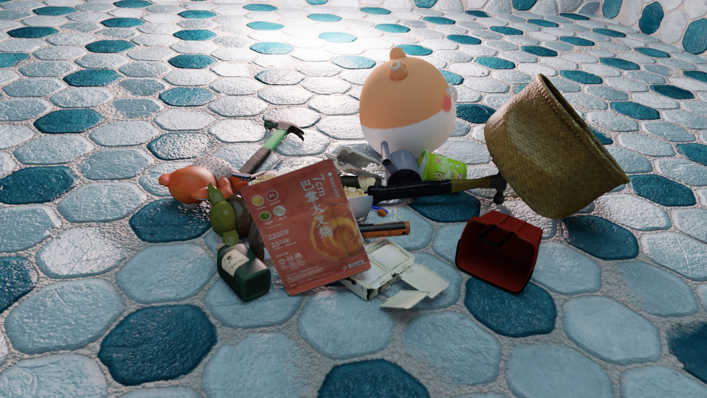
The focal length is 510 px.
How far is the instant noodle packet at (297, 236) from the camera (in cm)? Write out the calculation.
Edges: (286, 173), (326, 284)
True size across the view ≈ 20.3 cm
Size in pixels = √((326 − 286)² + (284 − 173)²) = 118 px
Distance = focal length × true size / size in pixels = 510 × 20.3 / 118 = 87.7 cm
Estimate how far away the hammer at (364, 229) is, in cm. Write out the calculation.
Edges: (248, 236), (408, 234)
True size across the view ≈ 30.6 cm
Size in pixels = √((408 − 248)² + (236 − 234)²) = 160 px
Distance = focal length × true size / size in pixels = 510 × 30.6 / 160 = 97.5 cm
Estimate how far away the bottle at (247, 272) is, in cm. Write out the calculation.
Edges: (219, 244), (264, 294)
True size across the view ≈ 12.2 cm
Size in pixels = √((264 − 219)² + (294 − 244)²) = 67 px
Distance = focal length × true size / size in pixels = 510 × 12.2 / 67 = 92.9 cm
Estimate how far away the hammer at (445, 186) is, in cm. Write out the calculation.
Edges: (368, 188), (506, 188)
True size across the view ≈ 32.0 cm
Size in pixels = 506 − 368 = 138 px
Distance = focal length × true size / size in pixels = 510 × 32.0 / 138 = 118.3 cm
